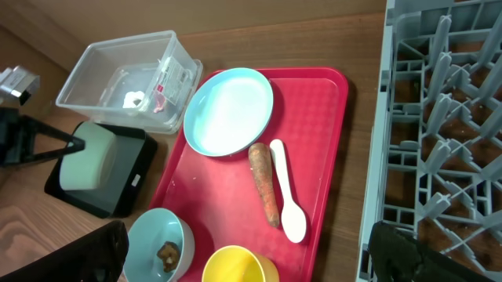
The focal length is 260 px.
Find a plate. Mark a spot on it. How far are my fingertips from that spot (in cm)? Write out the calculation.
Where the fingertips would meet: at (247, 233), depth ≈ 9.5 cm
Plate: at (229, 109), depth ≈ 48.7 cm
Ahead = object depth − fingertip depth = 48.7 − 9.5 = 39.2 cm
Right of the fingertips ≈ -3.6 cm
Down from the fingertips ≈ -9.5 cm
Straight-line distance = √(ahead² + right² + down²) = √(39.2² + (-3.6)² + (-9.5)²) = 40.5 cm
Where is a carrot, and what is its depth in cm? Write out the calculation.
Position in the image: (260, 160)
Edges: (257, 142), (271, 224)
Apparent span = √((271 − 257)² + (224 − 142)²) = 83 px
Physical span ≈ 12.1 cm
Depth = focal length × physical span ÷ apparent span = 260 × 12.1 ÷ 83 = 37.9 cm
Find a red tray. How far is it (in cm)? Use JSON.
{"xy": [206, 190], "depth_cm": 43.6}
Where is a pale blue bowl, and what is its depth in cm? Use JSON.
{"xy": [159, 227], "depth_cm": 42.5}
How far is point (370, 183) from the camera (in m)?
0.24
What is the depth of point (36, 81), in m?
0.36
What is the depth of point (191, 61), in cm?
55.2
